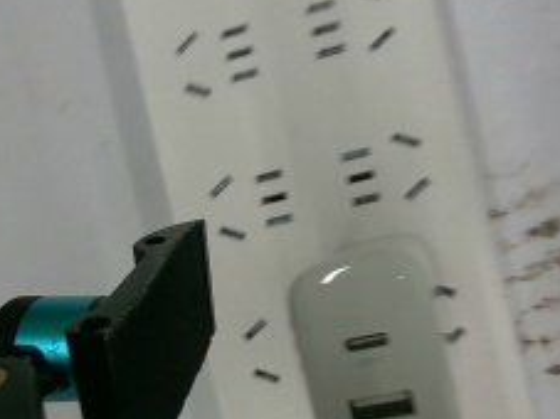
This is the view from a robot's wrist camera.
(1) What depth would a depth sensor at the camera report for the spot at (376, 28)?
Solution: 145 mm
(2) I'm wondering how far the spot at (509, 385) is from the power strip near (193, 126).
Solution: 114 mm
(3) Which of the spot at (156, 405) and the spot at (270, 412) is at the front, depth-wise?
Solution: the spot at (156, 405)
